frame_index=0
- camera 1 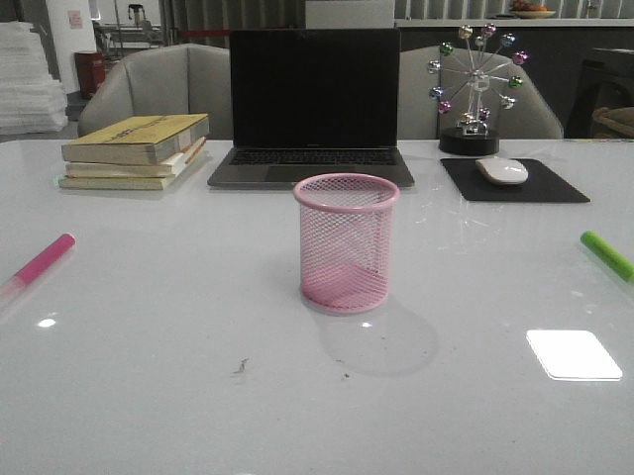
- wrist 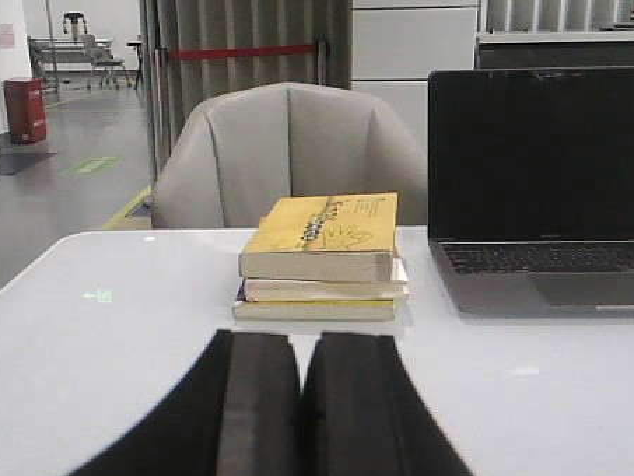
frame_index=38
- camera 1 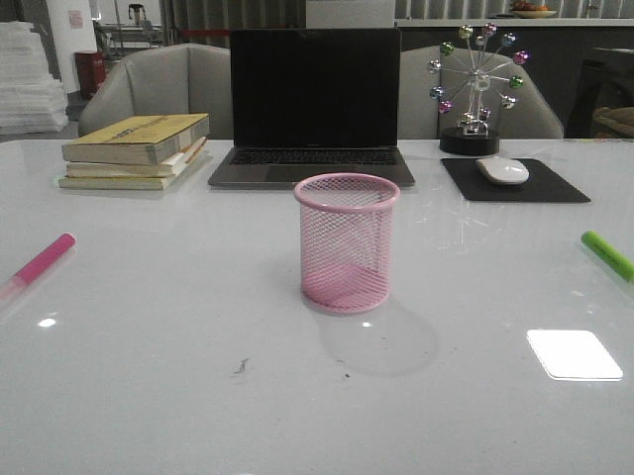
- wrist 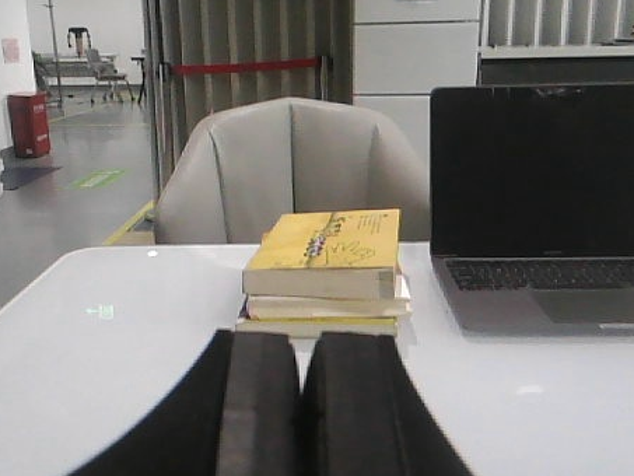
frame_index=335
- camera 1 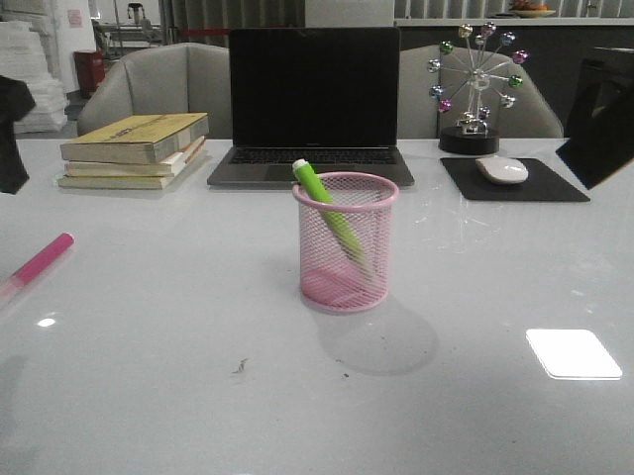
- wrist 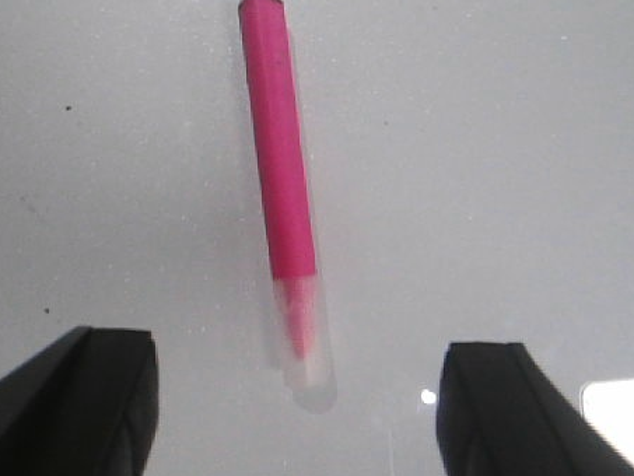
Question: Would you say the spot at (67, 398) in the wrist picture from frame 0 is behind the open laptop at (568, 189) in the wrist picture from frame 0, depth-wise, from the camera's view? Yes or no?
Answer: No

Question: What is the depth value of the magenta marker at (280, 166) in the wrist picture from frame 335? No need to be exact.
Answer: About 0.23 m

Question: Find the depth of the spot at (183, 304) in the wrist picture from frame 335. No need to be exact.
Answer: About 0.24 m

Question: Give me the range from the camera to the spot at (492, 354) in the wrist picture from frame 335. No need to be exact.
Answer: About 0.11 m

